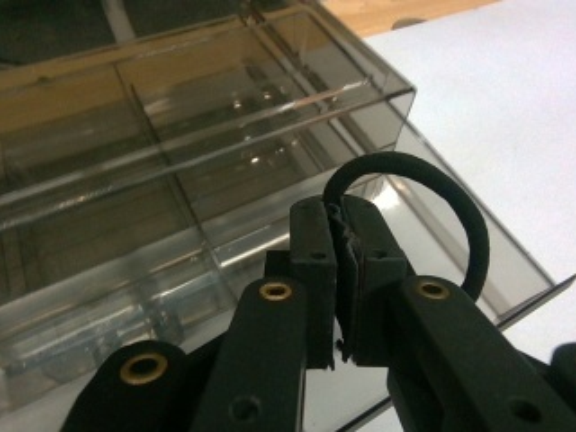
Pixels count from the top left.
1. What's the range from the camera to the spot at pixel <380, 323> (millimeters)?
Around 81mm.
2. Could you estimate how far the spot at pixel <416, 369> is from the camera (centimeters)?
Its depth is about 6.7cm.
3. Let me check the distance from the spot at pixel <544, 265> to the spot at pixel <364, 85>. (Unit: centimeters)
Straight line: 16.0cm.
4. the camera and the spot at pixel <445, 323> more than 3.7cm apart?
yes
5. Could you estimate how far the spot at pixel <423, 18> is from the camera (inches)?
15.3in, roughly.
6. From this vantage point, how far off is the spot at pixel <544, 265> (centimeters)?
21.3cm, roughly.
